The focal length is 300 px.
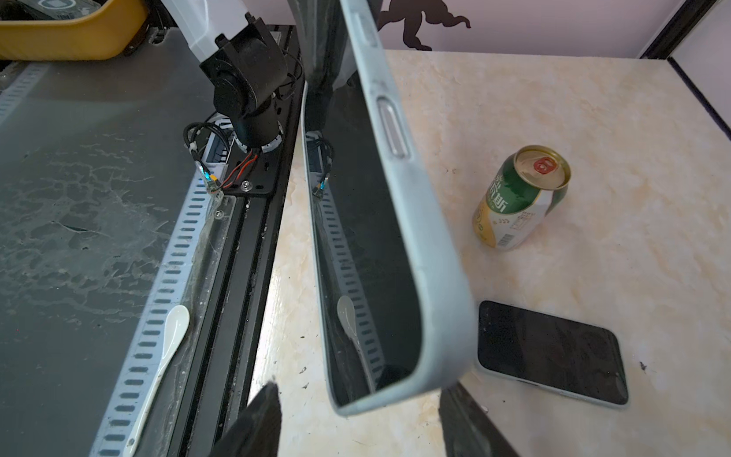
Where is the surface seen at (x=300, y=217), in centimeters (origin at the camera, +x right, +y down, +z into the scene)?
(-8.7, -1.5, 39.2)

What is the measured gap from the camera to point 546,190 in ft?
0.933

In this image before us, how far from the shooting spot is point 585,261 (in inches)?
14.87

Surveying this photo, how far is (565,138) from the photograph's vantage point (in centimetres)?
48.2

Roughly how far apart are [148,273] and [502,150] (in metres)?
0.509

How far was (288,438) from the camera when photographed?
0.276 m

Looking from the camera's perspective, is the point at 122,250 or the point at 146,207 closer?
the point at 122,250

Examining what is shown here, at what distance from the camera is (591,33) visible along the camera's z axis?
24.62 inches

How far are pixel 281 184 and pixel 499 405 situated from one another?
35.6 centimetres

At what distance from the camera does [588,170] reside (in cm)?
45.1

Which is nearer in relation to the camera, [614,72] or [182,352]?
[182,352]

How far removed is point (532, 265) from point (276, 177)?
353 millimetres

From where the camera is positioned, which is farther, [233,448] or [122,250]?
[122,250]

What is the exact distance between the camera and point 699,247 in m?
0.394

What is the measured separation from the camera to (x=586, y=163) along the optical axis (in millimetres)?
458

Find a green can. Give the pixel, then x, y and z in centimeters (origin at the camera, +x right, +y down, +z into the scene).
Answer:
[520,196], at (15.3, -3.0, 29.6)

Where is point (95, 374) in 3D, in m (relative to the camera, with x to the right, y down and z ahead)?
(-0.270, 0.137, 0.290)

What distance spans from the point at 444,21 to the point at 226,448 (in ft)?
2.393

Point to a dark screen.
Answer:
(361,233)
